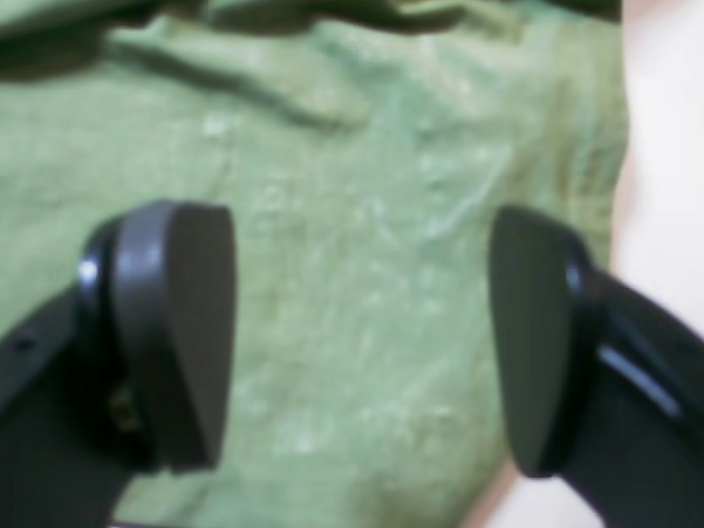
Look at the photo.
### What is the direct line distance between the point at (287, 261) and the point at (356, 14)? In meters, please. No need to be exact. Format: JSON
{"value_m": 0.09}

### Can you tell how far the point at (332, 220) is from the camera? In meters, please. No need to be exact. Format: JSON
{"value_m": 0.22}

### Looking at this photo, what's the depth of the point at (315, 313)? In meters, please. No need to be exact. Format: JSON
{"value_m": 0.21}

